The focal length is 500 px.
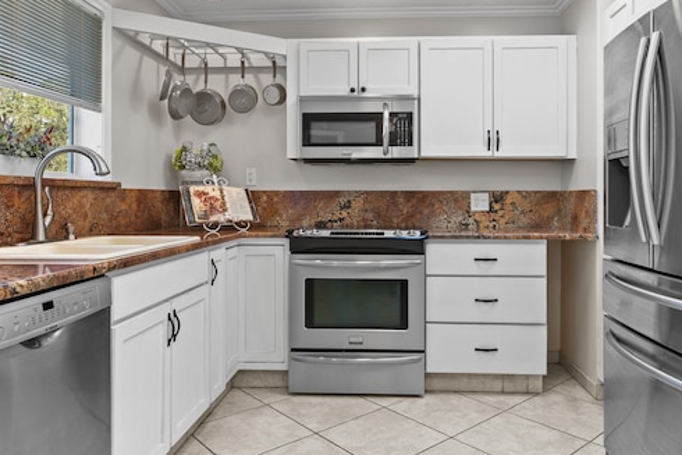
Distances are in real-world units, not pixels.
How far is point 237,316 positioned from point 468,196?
5.55 feet

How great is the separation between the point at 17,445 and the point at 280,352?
1.81 meters

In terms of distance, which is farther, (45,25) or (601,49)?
(601,49)

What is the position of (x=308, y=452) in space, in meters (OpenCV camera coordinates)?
(-0.14, 0.97, 2.22)

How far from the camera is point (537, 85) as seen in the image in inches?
116

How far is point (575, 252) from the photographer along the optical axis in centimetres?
307

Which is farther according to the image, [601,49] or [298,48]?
[298,48]

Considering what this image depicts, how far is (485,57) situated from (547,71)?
390 mm

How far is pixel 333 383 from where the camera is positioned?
284cm

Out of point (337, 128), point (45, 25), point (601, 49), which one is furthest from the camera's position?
point (337, 128)

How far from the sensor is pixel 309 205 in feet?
11.5

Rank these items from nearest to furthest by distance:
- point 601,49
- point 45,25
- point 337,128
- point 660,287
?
point 660,287 → point 45,25 → point 601,49 → point 337,128

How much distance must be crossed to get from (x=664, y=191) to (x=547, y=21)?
2.21 metres

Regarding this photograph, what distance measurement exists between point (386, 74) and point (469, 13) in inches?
31.5

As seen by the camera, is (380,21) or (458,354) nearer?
(458,354)

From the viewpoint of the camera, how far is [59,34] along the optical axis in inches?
90.5

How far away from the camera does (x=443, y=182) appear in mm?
3401

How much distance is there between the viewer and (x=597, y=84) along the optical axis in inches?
105

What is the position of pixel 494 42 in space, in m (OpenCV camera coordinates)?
(0.94, -1.13, 2.96)

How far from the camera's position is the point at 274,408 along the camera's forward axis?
8.87 ft

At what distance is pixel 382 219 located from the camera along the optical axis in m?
3.45

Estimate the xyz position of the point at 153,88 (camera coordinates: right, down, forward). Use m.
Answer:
(-1.16, -0.87, 3.15)

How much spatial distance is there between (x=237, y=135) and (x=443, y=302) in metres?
1.83
